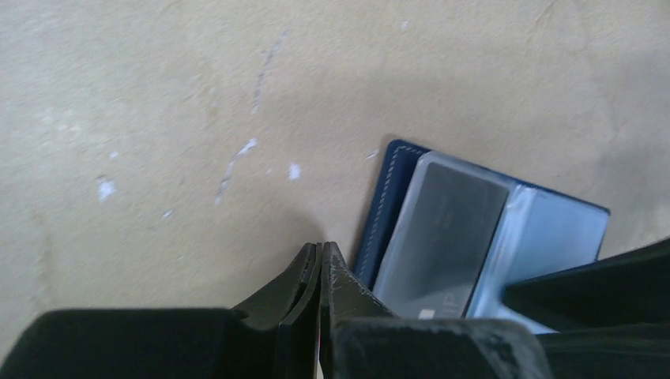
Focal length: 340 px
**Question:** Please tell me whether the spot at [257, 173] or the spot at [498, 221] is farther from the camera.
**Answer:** the spot at [498, 221]

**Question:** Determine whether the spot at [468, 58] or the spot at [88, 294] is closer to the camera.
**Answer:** the spot at [88, 294]

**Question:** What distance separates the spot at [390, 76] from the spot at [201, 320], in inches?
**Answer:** 5.5 inches

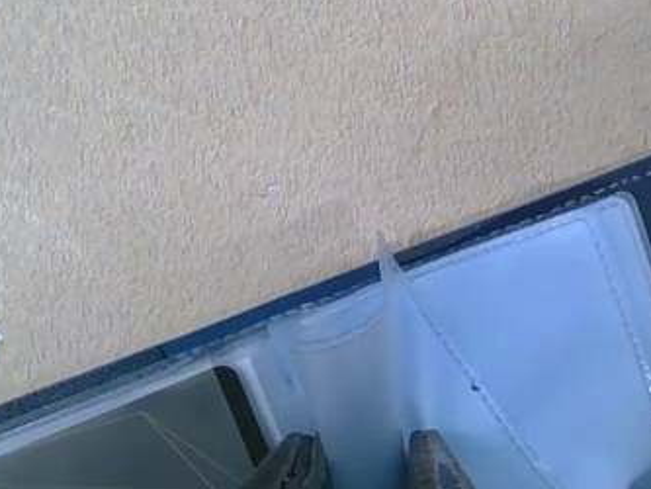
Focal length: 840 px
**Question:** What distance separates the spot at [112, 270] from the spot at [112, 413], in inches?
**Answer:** 1.0 inches

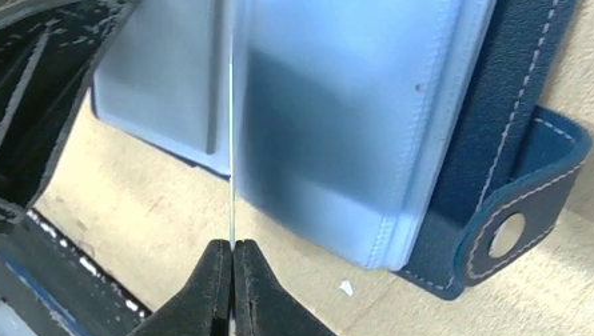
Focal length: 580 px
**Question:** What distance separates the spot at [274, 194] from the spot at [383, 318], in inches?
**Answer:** 2.2 inches

